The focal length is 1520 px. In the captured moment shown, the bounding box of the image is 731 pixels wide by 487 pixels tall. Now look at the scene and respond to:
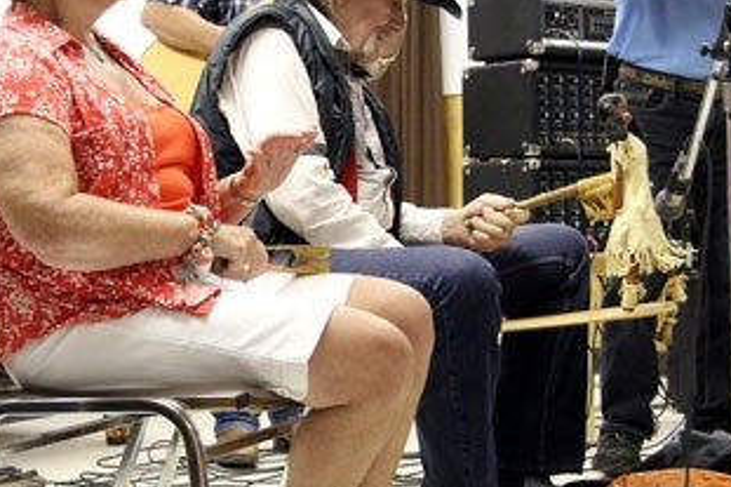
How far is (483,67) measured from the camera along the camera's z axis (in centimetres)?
438

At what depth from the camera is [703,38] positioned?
3.08 m

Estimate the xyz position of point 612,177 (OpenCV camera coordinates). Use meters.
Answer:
(0.42, -0.11, 2.57)

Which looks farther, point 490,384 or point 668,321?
point 668,321

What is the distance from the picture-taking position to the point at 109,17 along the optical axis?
16.0 feet

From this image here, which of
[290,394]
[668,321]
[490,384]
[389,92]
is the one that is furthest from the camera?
[389,92]

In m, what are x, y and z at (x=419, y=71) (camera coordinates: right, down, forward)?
(0.20, -0.64, 5.67)

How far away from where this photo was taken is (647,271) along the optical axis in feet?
8.36

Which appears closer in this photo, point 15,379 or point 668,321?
point 15,379

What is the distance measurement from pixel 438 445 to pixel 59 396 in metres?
0.64

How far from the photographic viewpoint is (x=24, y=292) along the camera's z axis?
5.89 ft

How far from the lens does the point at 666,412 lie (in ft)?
14.0

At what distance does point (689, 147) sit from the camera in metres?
2.06

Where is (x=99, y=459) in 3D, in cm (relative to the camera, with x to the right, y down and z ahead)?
(-64, 52, 375)

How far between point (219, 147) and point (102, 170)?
0.52 metres

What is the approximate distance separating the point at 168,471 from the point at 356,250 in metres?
0.48

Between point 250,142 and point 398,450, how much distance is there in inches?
21.6

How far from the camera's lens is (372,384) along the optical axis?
1749 millimetres

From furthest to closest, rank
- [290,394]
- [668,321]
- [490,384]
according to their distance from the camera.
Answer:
[668,321] → [490,384] → [290,394]

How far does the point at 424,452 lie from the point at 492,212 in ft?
1.28

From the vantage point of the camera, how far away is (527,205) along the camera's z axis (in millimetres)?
2406

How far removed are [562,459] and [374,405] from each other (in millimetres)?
870

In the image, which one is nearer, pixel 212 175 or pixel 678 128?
pixel 212 175
